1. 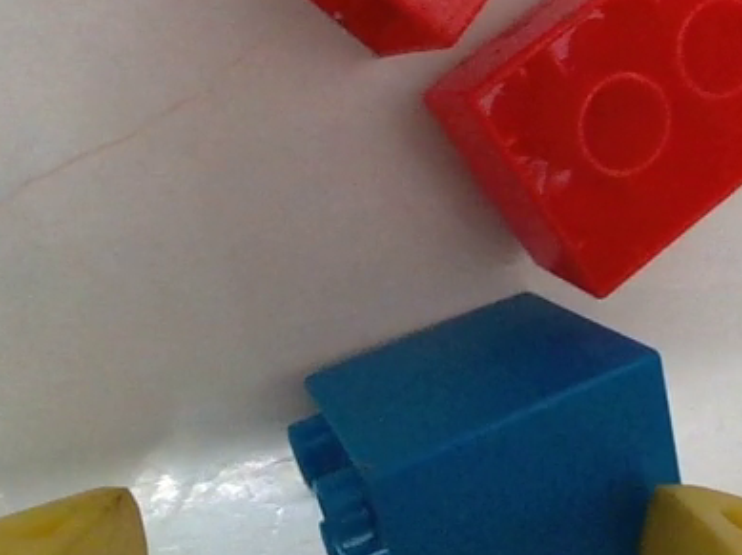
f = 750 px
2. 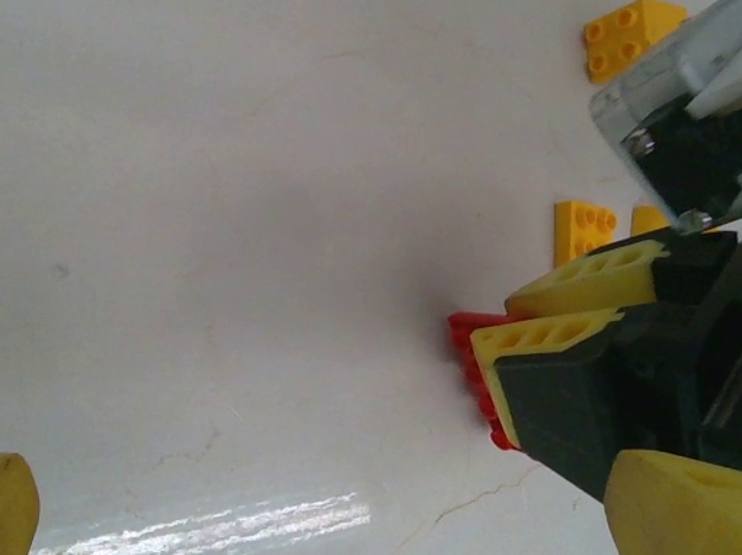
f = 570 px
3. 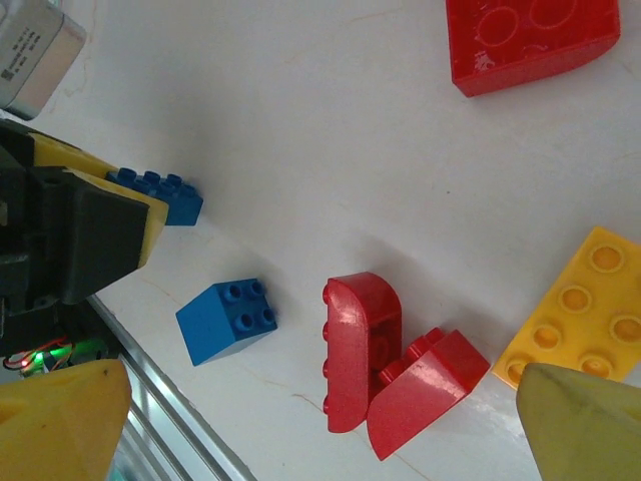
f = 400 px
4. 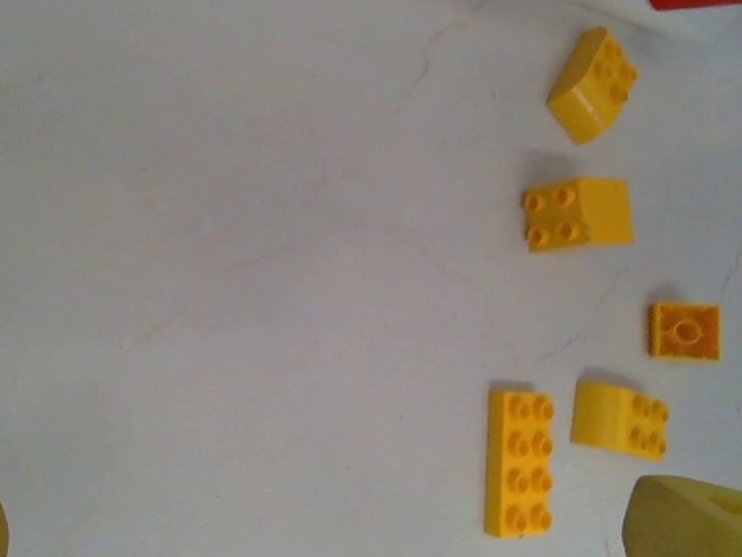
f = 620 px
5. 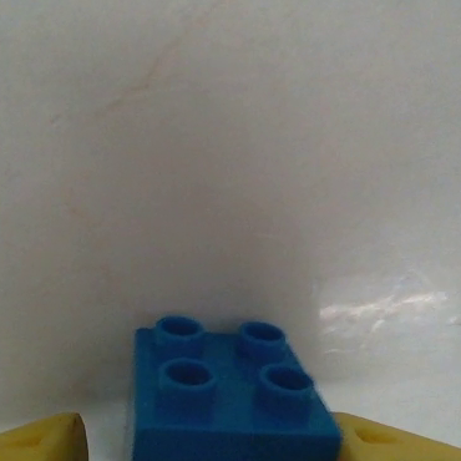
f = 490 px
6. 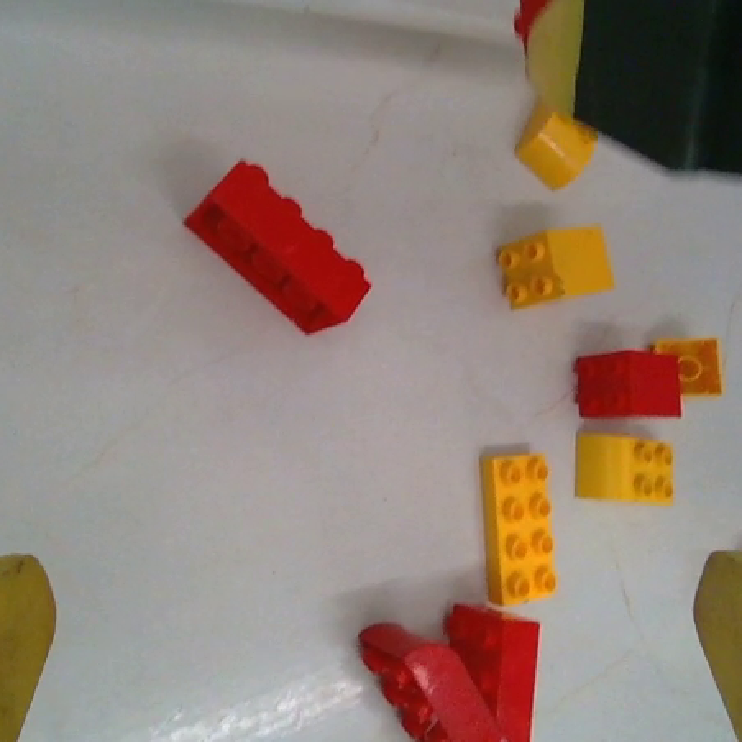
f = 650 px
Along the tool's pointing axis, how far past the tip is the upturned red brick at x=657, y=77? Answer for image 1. ~2.2 centimeters
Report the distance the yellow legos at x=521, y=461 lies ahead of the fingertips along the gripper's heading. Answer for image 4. ~14.6 centimeters
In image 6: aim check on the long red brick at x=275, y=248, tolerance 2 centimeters no
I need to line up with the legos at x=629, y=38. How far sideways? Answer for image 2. 15.2 centimeters to the right
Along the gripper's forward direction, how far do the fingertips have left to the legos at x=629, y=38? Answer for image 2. ~23.0 centimeters
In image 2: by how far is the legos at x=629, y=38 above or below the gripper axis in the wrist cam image 5.4 centimeters up
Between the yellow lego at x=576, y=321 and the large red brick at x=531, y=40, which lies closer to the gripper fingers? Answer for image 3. the yellow lego
